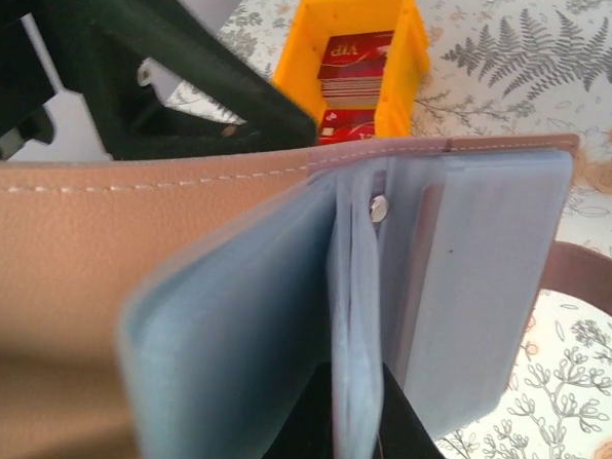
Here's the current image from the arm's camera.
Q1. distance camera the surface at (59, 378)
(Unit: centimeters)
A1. Roughly 7.7 cm from the viewpoint.

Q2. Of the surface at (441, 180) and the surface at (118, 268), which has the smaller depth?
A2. the surface at (118, 268)

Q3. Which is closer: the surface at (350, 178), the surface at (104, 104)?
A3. The surface at (350, 178) is the nearer one.

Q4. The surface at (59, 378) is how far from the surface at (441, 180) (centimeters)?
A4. Roughly 8.3 cm in a straight line.

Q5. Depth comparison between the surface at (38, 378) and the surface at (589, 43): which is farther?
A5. The surface at (589, 43) is the more distant one.

